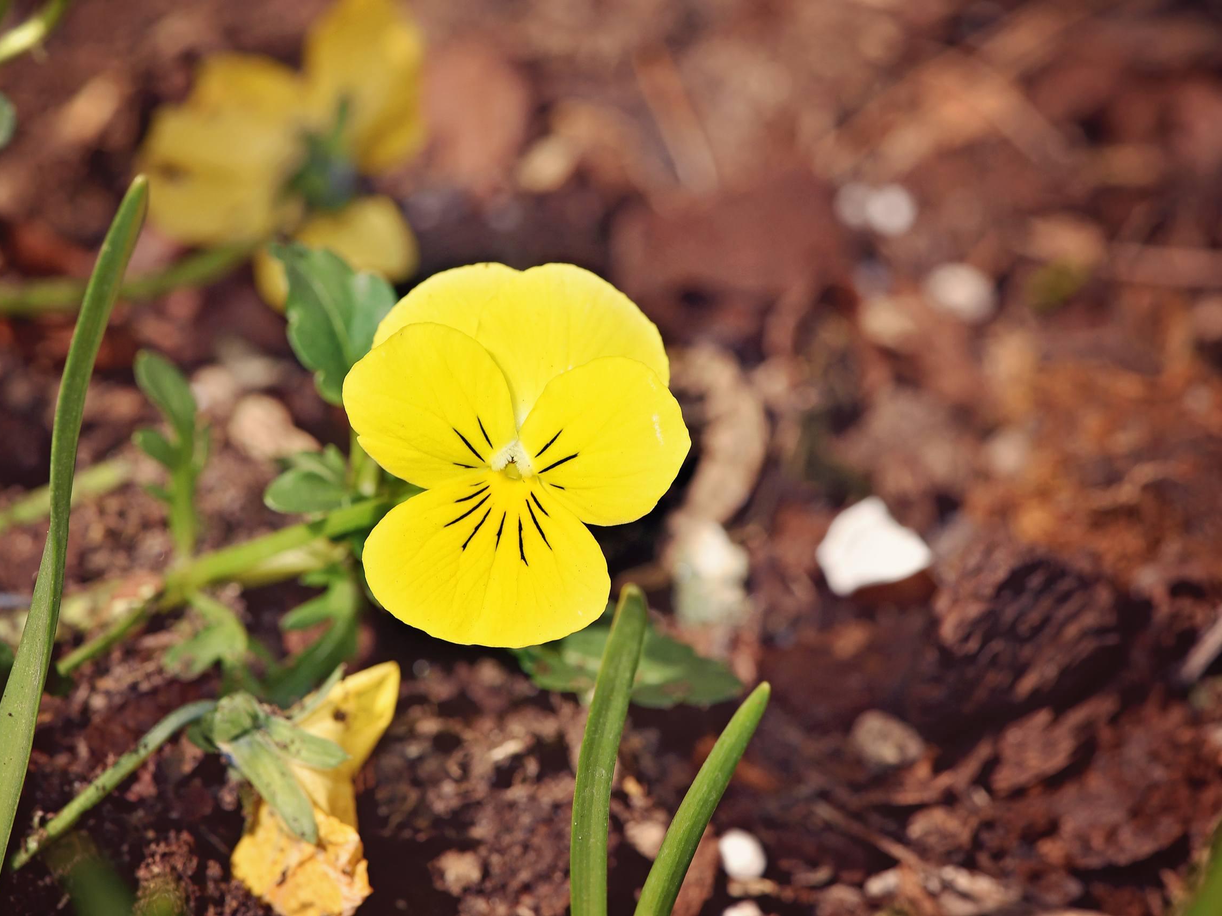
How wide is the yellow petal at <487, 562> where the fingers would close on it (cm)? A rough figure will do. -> The yellow petal at <487, 562>: about 2 centimetres.
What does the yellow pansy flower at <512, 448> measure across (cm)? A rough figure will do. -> 4 centimetres
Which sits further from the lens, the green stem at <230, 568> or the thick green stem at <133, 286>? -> The thick green stem, I'd say.
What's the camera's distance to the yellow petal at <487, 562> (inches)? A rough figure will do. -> Roughly 5 inches.
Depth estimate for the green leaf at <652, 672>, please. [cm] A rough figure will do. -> It's about 14 centimetres away.
